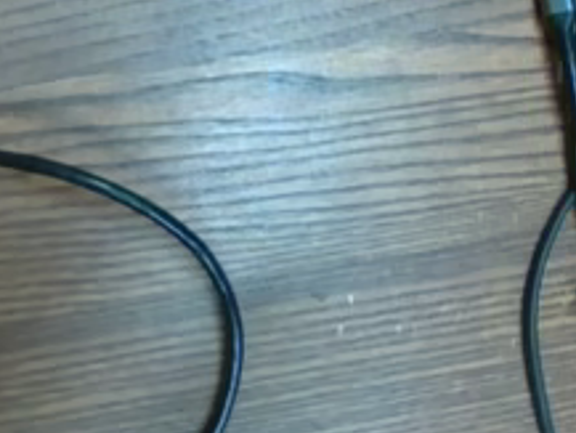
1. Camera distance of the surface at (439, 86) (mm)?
299 mm.
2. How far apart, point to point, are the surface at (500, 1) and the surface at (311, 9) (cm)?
6.9 cm.
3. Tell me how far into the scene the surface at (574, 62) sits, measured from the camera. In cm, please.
30.0 cm.
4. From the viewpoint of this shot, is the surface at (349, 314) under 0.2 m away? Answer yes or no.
No.
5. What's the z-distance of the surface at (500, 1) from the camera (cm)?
30.2 cm.
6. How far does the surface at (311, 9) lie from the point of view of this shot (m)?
0.291 m.
